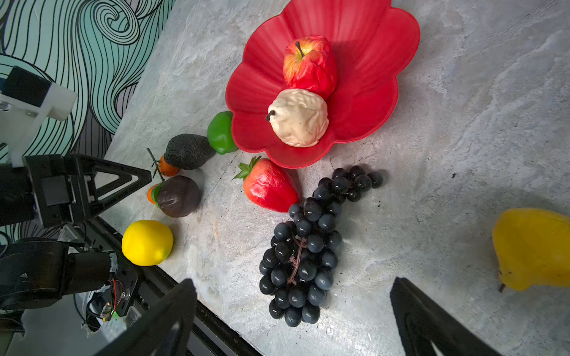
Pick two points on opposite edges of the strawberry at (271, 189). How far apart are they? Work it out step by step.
Real size ≈ 7.5 cm
Edge pixels: (246, 164), (289, 207)
Apparent size = sqrt((289 - 246)^2 + (207 - 164)^2) = 61 px
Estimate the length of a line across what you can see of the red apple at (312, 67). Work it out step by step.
Real size ≈ 6.5 cm
Edge pixels: (283, 67), (336, 67)
Apparent size = 336 - 283 = 53 px
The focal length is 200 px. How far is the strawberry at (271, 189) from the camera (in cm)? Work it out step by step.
Depth = focal length * real size / apparent size = 200 * 7.5 / 61 = 24.6 cm
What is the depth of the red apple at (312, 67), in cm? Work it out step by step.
Depth = focal length * real size / apparent size = 200 * 6.5 / 53 = 24.5 cm
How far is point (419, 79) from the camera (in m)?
0.241
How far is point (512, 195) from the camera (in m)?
0.179
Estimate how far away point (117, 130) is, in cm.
54.9
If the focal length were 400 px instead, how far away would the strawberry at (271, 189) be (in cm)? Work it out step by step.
Depth = focal length * real size / apparent size = 400 * 7.5 / 61 = 49.2 cm
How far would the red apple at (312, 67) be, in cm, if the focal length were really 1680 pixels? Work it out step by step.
Depth = focal length * real size / apparent size = 1680 * 6.5 / 53 = 206.0 cm
